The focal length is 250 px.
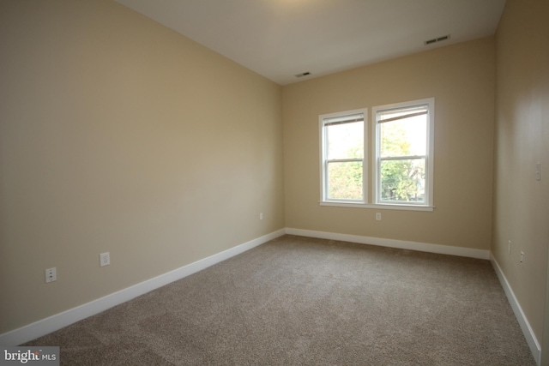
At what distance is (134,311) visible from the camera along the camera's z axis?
2.22m

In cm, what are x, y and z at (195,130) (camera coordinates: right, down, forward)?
(-98, -65, 312)

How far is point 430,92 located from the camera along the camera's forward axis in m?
3.49

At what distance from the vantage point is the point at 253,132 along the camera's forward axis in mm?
4098

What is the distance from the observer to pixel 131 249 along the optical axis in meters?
2.49

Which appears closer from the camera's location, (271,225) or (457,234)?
(457,234)

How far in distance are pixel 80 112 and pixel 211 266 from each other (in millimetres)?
2197

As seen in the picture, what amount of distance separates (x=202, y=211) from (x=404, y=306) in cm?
241

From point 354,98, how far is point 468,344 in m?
3.41

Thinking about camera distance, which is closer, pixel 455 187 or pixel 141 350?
pixel 141 350

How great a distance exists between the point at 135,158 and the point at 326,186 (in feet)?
10.1

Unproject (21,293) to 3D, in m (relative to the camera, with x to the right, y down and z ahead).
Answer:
(-1.82, 0.80, 1.82)

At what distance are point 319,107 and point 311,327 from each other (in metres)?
3.50

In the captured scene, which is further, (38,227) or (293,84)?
(293,84)

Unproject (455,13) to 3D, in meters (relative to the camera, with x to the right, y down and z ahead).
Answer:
(1.89, -1.78, 2.64)

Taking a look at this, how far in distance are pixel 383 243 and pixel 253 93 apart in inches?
125

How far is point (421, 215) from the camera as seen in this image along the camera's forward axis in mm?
3656

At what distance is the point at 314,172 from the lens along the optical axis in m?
4.54

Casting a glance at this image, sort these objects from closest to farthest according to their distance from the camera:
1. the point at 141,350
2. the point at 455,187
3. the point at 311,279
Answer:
1. the point at 141,350
2. the point at 311,279
3. the point at 455,187

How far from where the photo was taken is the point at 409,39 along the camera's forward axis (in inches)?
125

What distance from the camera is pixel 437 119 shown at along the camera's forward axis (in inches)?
136

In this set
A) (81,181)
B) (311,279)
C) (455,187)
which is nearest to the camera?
(81,181)

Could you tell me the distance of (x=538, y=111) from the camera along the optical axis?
167cm
